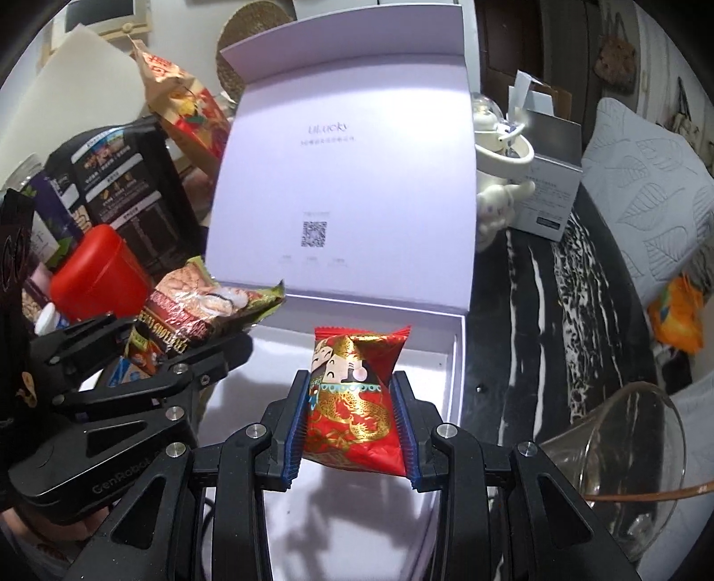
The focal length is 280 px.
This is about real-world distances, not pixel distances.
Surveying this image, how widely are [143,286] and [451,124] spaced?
0.308 metres

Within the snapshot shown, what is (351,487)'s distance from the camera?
0.162 metres

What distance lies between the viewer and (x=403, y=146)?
170mm

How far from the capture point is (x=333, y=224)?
0.188m

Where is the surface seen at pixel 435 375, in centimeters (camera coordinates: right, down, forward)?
(6.6, 5.4, 20.2)

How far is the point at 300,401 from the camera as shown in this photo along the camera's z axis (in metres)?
0.094

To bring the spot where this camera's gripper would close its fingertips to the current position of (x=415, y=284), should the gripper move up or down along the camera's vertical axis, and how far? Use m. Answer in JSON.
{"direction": "up", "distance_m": 0.050}

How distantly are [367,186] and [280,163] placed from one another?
79 millimetres

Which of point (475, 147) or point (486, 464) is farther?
point (475, 147)

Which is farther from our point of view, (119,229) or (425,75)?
(119,229)

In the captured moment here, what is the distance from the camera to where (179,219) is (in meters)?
0.253

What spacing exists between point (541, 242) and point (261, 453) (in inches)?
13.88

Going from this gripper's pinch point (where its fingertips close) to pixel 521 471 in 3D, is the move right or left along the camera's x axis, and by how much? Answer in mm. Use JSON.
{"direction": "right", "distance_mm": 45}

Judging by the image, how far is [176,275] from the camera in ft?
0.438

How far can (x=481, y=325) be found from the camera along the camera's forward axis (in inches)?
8.88

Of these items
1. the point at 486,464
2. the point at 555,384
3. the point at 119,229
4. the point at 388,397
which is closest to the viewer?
the point at 486,464

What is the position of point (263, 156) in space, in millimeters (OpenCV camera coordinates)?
(-75, -128, 204)

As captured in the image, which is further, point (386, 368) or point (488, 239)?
point (488, 239)

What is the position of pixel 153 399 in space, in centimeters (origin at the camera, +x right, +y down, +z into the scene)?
(-7.7, 3.6, 8.2)

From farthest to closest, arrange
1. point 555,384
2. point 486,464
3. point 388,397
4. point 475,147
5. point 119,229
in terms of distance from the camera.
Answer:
point 119,229 → point 555,384 → point 475,147 → point 388,397 → point 486,464

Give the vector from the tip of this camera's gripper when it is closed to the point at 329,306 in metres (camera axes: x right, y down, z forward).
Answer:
(-0.017, -0.035, 0.069)

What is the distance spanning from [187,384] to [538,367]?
246 millimetres

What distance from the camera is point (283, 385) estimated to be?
0.218m

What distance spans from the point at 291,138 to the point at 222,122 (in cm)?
11.3

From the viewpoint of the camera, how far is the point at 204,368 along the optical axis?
0.108 meters

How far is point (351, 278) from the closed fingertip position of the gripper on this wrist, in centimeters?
7.9

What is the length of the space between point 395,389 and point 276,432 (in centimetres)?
4.7
